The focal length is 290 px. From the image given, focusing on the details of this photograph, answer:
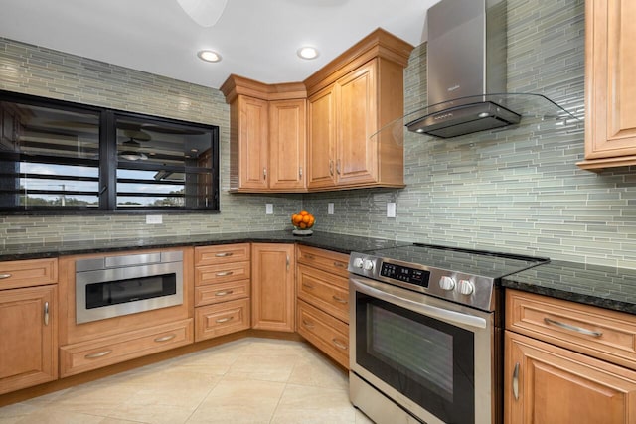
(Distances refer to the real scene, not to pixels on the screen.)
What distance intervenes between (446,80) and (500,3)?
542 mm

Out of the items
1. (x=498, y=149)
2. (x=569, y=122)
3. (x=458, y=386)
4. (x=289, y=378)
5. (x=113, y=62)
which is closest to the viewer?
(x=458, y=386)

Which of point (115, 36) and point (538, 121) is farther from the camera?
point (115, 36)

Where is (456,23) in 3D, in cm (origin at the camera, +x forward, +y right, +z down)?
(166, 79, -107)

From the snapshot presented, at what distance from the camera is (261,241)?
8.54 ft

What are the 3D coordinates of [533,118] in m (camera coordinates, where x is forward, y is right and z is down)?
(1.59, 1.17, -0.51)

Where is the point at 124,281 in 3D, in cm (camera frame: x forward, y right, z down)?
(211, -140, 50)

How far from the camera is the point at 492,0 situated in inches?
64.1

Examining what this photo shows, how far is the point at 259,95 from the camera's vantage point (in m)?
2.93

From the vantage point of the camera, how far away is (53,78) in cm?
229

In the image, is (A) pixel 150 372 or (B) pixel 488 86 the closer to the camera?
(B) pixel 488 86

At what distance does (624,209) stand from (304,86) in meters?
2.50

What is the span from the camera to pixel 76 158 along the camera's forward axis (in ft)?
7.77

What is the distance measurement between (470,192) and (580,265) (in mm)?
684

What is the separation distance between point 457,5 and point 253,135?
196 cm

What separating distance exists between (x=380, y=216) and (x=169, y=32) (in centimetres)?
212

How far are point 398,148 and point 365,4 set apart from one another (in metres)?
0.99

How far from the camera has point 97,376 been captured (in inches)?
81.8

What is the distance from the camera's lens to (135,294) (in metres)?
2.16

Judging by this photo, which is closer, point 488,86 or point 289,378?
point 488,86

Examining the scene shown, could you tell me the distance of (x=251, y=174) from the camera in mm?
2910

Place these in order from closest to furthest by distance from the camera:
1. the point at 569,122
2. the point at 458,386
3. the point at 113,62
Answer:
the point at 458,386 → the point at 569,122 → the point at 113,62

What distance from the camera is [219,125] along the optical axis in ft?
10.0
